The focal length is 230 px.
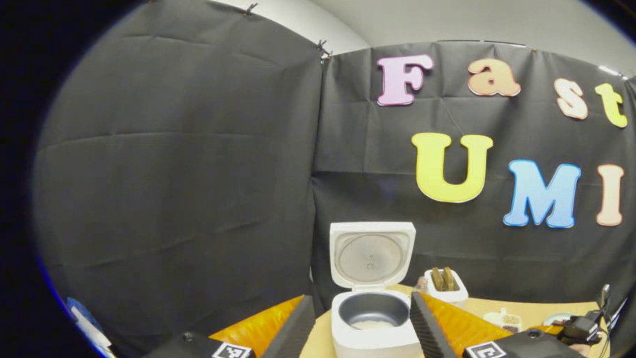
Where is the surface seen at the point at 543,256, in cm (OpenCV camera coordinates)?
(97.7, 37.5, 52.9)

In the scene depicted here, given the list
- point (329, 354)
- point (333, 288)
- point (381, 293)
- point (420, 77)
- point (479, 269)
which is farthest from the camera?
point (333, 288)

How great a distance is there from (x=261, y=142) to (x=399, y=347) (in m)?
1.006

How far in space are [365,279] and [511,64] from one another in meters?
1.296

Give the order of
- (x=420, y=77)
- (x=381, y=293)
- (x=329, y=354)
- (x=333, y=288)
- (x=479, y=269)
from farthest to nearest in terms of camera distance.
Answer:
(x=333, y=288) > (x=420, y=77) > (x=479, y=269) > (x=381, y=293) > (x=329, y=354)

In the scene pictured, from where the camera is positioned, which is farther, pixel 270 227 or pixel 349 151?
pixel 349 151

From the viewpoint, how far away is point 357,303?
620mm

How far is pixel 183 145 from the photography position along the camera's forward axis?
70.6 centimetres

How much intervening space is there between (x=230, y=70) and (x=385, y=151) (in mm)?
865

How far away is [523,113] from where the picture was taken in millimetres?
616

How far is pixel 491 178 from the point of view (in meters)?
0.732

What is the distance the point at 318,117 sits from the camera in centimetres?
132.2

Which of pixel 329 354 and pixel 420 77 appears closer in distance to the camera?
pixel 329 354

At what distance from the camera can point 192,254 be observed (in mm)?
698

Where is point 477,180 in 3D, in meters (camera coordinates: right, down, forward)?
(0.664, -0.008, 0.761)

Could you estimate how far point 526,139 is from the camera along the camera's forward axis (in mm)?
619

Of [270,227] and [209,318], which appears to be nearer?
[209,318]

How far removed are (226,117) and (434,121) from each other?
925 millimetres

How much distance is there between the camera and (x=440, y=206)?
2.850ft

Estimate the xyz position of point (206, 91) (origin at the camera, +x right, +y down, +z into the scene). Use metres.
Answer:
(-0.472, -0.405, 0.758)

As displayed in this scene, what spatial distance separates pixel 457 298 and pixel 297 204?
0.897 m

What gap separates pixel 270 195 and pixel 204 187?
0.340m

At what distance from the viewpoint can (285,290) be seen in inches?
40.46
